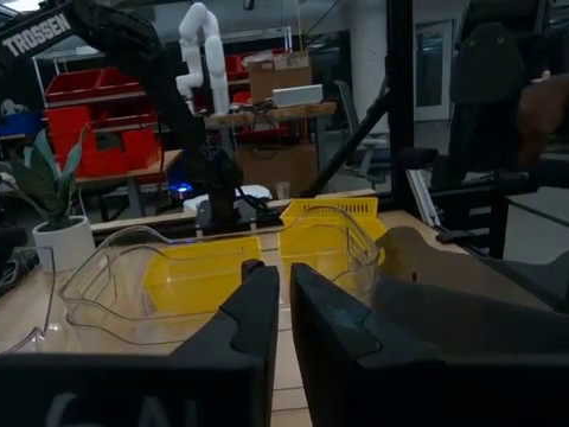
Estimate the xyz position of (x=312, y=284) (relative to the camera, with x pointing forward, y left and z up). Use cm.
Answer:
(9.0, -0.6, -1.7)

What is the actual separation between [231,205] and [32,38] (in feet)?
1.400

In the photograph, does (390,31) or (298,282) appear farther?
(390,31)

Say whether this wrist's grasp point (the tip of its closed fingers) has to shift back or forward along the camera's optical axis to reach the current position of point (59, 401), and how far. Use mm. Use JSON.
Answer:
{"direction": "back", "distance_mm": 78}

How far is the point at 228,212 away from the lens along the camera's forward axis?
30.10 inches

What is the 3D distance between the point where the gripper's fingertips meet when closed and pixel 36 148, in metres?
0.694

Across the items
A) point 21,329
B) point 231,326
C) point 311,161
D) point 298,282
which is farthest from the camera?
point 311,161

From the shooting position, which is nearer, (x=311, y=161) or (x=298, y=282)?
(x=298, y=282)

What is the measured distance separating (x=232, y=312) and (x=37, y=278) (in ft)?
2.267

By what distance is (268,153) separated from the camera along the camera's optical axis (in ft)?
8.426

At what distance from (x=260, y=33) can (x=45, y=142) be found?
12.950ft

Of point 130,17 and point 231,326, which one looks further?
point 130,17

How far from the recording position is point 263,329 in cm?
6.7

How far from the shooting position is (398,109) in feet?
2.445

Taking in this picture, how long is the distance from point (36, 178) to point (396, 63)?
0.666 meters

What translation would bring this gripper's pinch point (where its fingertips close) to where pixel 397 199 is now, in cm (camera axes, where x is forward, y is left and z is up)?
(68.9, -22.6, 4.8)

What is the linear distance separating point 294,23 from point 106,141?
2789 mm

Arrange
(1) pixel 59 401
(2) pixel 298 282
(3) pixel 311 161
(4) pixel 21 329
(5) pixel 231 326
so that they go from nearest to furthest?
1. (1) pixel 59 401
2. (5) pixel 231 326
3. (2) pixel 298 282
4. (4) pixel 21 329
5. (3) pixel 311 161

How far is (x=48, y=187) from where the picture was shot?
0.631m

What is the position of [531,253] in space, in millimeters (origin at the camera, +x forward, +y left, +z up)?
(2446, -1506, -244)

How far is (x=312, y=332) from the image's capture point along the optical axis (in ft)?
0.271

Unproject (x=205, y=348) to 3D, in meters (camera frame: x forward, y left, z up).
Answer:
(0.059, 0.012, -0.021)

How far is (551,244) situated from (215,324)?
3.006 meters

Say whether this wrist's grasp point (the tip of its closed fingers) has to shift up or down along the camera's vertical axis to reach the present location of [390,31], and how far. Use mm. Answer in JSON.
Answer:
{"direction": "up", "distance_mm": 345}

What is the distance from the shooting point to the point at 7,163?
0.592 m

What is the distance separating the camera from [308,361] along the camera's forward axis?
3.45 inches

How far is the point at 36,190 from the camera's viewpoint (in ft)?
2.034
